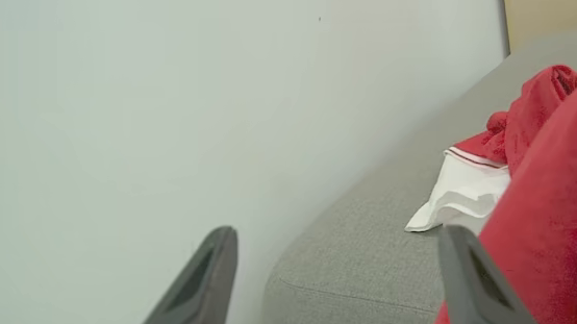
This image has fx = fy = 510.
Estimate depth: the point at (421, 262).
Roughly 465 mm from the viewpoint.
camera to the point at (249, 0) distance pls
719 mm, roughly.
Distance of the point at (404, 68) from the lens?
It's 1041 mm away.
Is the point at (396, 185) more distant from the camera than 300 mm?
yes
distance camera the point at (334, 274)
Close to 506 mm.
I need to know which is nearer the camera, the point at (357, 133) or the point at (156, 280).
The point at (156, 280), it seems.
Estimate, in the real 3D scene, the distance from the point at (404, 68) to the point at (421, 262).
~650 mm
